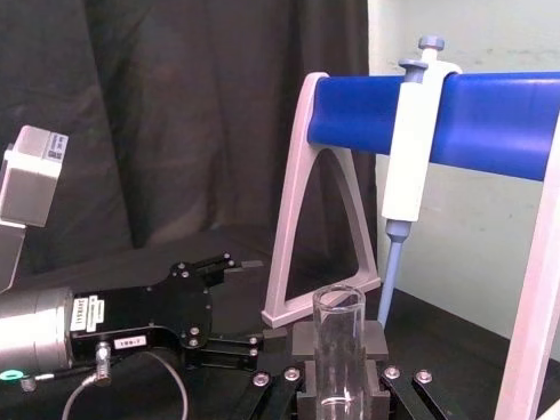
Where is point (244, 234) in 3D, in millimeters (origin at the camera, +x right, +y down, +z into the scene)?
(-62, 43, 797)

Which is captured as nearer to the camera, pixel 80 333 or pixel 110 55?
pixel 80 333

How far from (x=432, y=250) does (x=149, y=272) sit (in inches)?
21.39

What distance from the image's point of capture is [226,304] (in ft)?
1.908

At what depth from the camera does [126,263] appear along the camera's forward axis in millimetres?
715

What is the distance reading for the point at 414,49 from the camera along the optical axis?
0.791 m

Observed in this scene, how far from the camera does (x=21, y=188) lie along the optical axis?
0.778 feet

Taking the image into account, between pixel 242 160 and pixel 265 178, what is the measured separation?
58 mm

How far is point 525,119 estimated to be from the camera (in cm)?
28.0

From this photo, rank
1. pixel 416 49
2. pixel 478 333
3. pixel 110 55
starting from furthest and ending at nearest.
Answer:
1. pixel 416 49
2. pixel 110 55
3. pixel 478 333

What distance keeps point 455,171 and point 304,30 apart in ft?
1.235

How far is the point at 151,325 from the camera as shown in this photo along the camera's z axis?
0.331 metres

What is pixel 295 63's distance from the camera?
0.823m

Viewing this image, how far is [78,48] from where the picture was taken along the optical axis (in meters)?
0.646

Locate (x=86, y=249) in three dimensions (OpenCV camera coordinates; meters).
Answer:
(-0.307, 0.062, 0.731)

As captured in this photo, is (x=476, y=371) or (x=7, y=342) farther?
(x=476, y=371)

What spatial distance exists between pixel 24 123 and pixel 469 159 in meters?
0.594
